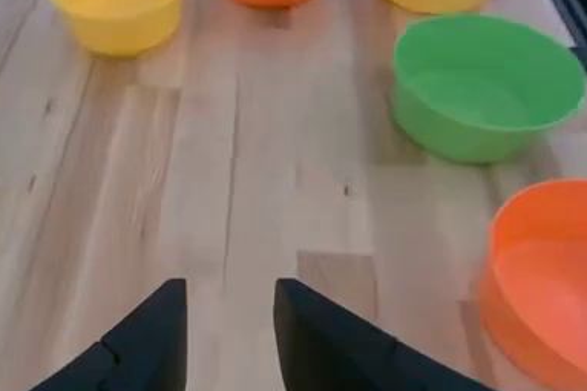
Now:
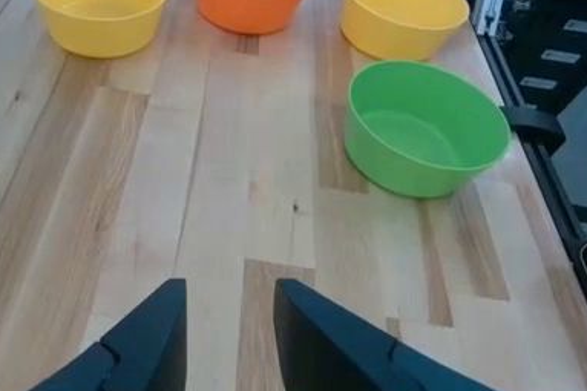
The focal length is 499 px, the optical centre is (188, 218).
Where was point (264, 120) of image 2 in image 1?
[303, 98]
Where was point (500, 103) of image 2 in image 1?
[570, 44]
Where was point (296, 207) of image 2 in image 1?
[347, 190]
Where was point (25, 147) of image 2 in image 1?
[61, 159]
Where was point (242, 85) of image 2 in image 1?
[277, 63]
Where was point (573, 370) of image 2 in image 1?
out of view
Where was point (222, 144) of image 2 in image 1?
[262, 131]
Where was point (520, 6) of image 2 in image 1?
out of view
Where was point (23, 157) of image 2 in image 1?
[60, 169]
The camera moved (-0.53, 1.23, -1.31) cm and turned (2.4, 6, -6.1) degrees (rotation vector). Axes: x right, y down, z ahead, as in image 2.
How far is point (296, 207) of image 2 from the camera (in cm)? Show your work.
In image 1: (347, 190)
Lens distortion: small
With the camera's turn undone = (347, 190) rotated by (-2.4, -6, 6.1) degrees = (292, 225)
Parallax in y = 225 - 207 = 18 px
Pixels from centre = 225 - 218 = 7 px
Depth = (focal length * move down - pixels from centre * move ahead) / parallax = (499 * 1.23 - 7 * (-1.31)) / 18 = (613.77 - (-9.17)) / 18 = 622.94 / 18 = 34.6 cm
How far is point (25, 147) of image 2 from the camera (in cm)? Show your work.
In image 1: (61, 159)
Lens distortion: small
With the camera's turn undone = (61, 159) rotated by (-2.4, -6, 6.1) degrees = (11, 162)
Parallax in y = 162 - 147 = 15 px
Pixels from centre = 162 - 218 = -56 px
Depth = (focal length * move down - pixels from centre * move ahead) / parallax = (499 * 1.23 - (-56) * (-1.31)) / 15 = (613.77 - 73.36) / 15 = 540.41 / 15 = 36.0 cm
